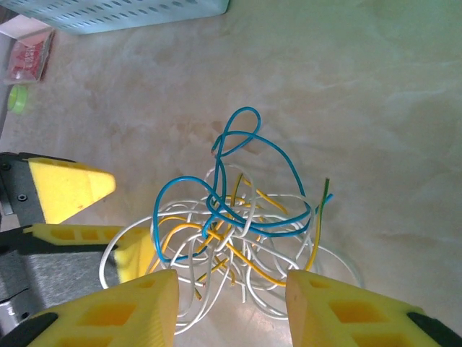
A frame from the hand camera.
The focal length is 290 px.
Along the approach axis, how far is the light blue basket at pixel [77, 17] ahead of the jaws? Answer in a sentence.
Depth-wise, along the approach, the light blue basket at pixel [77, 17] lies in front of the fingers by 10.1 in.
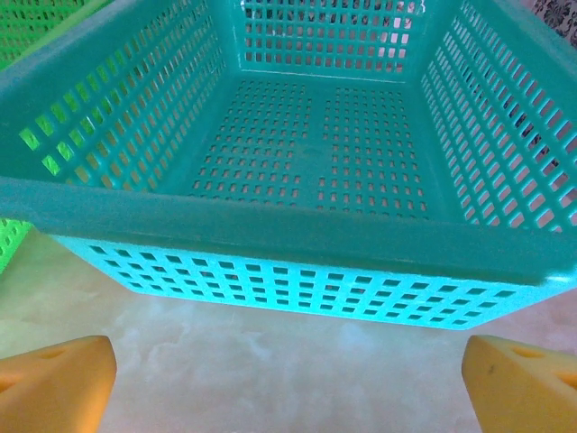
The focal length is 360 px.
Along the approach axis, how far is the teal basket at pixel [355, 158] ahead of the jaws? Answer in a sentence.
Depth-wise, along the approach, the teal basket at pixel [355, 158] lies in front of the fingers by 8.2 in.
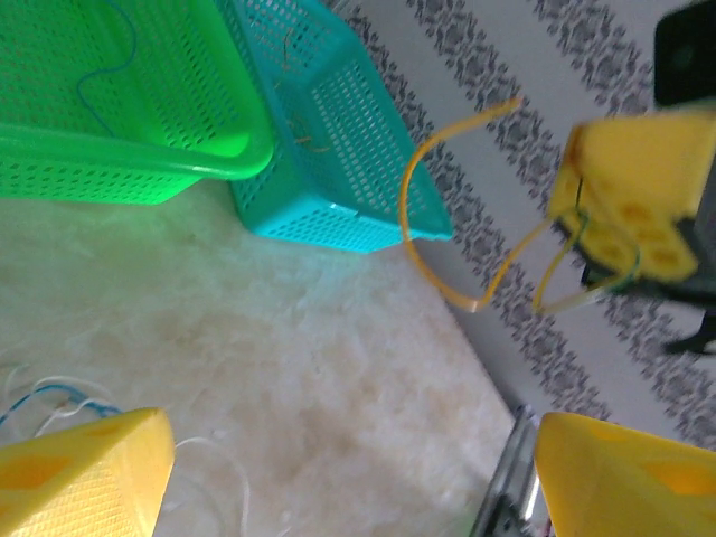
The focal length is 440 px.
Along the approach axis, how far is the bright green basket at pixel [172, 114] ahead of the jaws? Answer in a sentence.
Depth-wise, along the approach, the bright green basket at pixel [172, 114] lies in front of the fingers by 12.1 in.
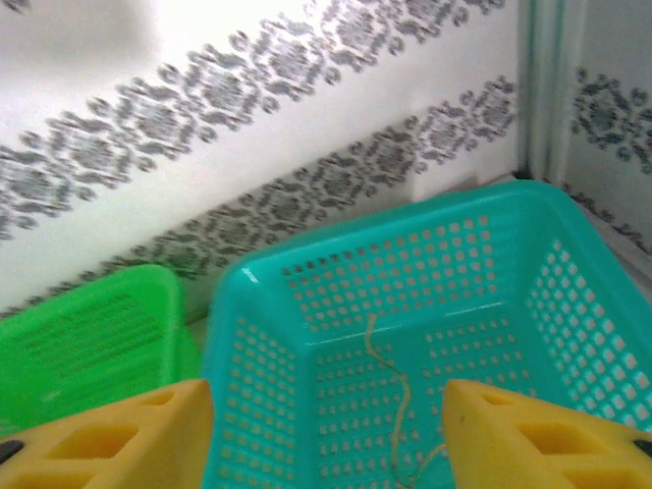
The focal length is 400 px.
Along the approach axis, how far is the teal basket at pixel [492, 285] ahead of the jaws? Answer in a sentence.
Depth-wise, along the approach, the teal basket at pixel [492, 285] lies in front of the fingers by 8.4 in.
